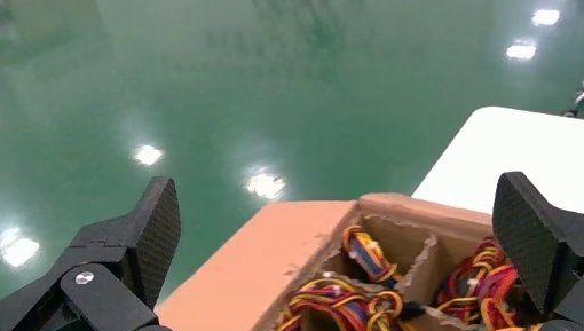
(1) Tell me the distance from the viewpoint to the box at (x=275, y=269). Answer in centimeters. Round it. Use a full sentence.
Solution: The box at (x=275, y=269) lies at roughly 48 cm from the camera.
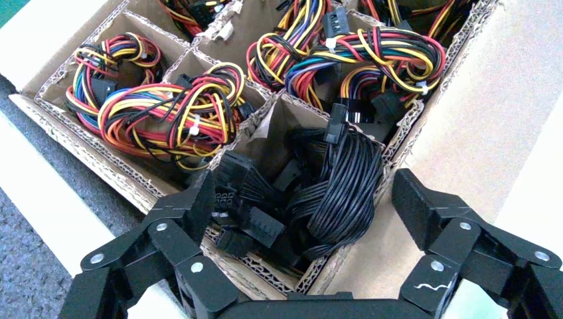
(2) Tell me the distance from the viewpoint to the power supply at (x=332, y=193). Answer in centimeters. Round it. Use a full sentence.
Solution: The power supply at (x=332, y=193) lies at roughly 15 cm from the camera.
